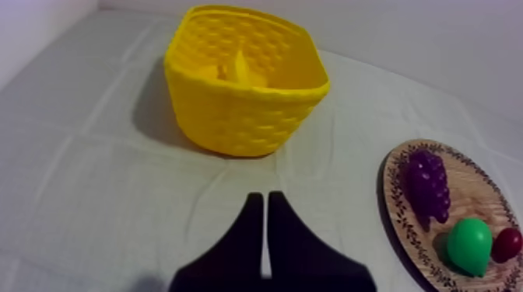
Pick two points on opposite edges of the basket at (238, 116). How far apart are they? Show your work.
True size ~ 18.0 cm
Edge pixels: (164, 63), (318, 102)
Size in the image = sqrt((318 - 164)**2 + (102 - 63)**2) = 159 px
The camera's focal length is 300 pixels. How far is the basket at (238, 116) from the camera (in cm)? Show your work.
Depth = focal length * true size / size in the image = 300 * 18.0 / 159 = 34.0 cm
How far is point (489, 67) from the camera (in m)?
0.68
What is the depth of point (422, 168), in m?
0.39
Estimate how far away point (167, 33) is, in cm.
61.5
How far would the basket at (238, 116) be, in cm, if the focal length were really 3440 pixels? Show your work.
Depth = focal length * true size / size in the image = 3440 * 18.0 / 159 = 389.4 cm
